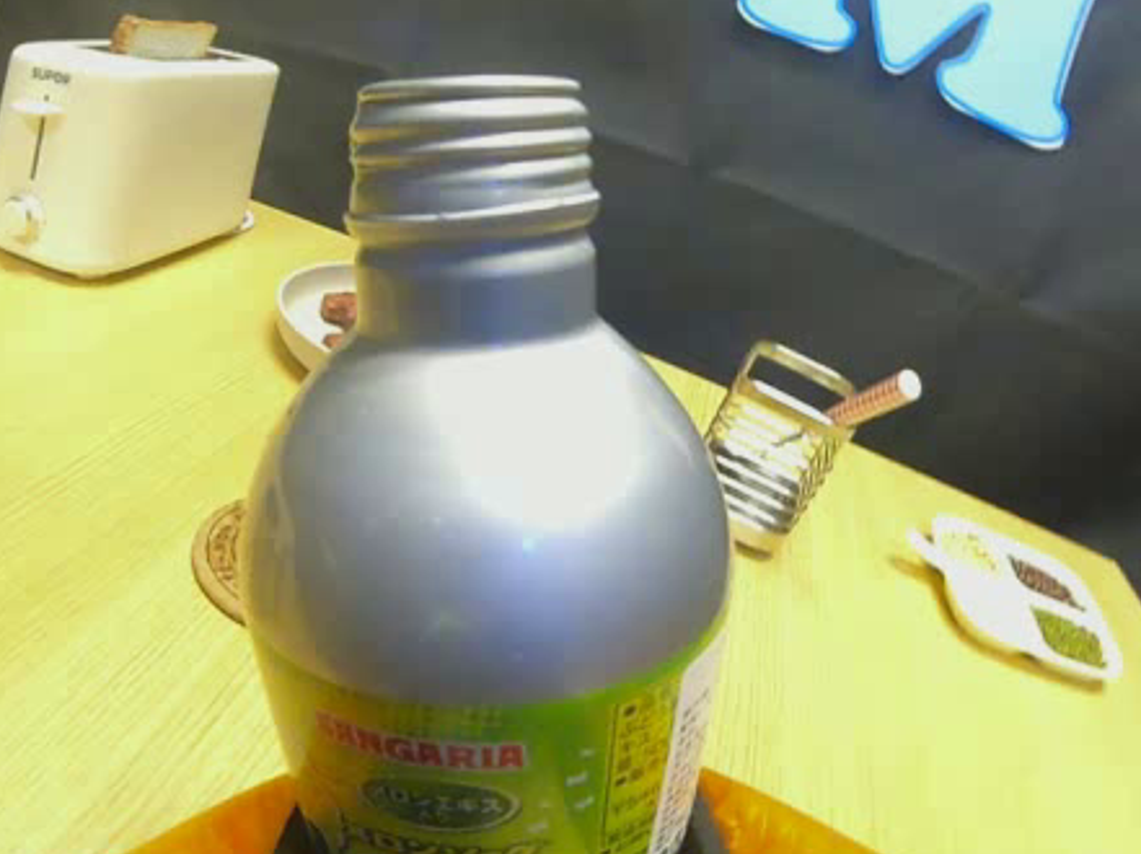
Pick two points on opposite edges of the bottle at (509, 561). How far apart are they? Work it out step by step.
Real size ~ 5.4 cm
Edges: (246, 537), (728, 581)
Apparent size = sqrt((728 - 246)**2 + (581 - 537)**2) = 484 px
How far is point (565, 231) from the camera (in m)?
0.086
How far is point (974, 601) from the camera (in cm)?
42.7
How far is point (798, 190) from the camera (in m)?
0.663
